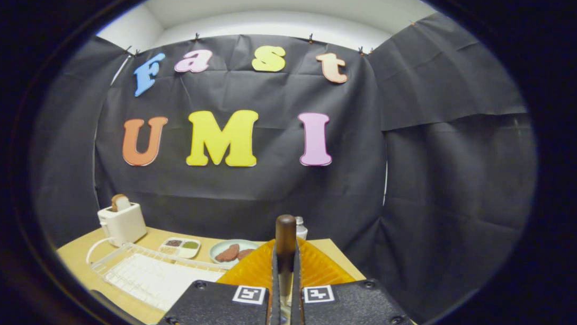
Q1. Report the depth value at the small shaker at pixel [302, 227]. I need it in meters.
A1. Maybe 0.457m.

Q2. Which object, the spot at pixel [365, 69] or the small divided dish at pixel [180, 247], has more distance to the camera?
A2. Looks like the spot at pixel [365, 69].

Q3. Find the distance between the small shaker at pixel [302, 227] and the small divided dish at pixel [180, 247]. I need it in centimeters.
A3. Around 49.5cm, point to point.

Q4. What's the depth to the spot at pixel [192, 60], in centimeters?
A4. The depth is 70.3cm.

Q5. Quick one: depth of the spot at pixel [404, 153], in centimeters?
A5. I'd estimate 73.5cm.

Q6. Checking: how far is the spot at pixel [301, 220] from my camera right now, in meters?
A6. The depth is 0.483m.

